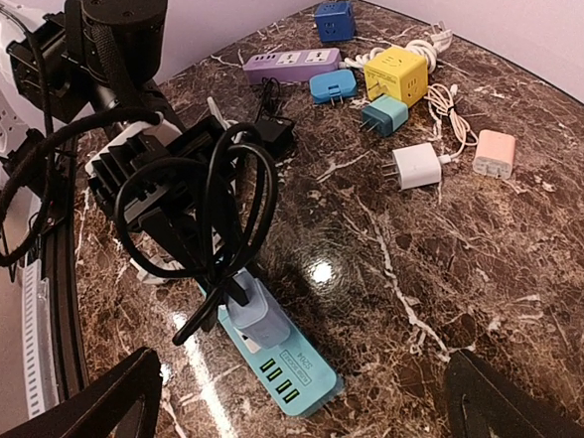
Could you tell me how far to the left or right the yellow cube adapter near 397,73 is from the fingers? Roughly 0.108 m to the right for the yellow cube adapter near 397,73.
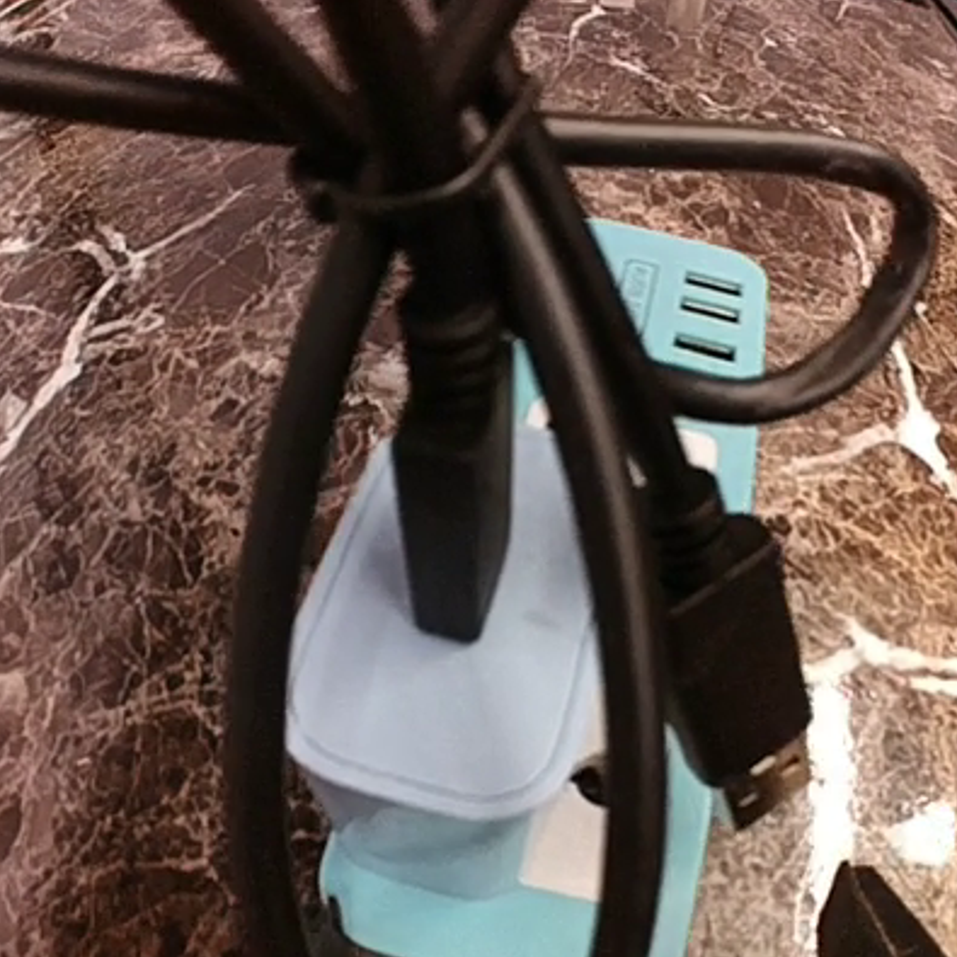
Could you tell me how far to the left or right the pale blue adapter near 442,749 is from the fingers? Roughly 0.010 m to the left for the pale blue adapter near 442,749.
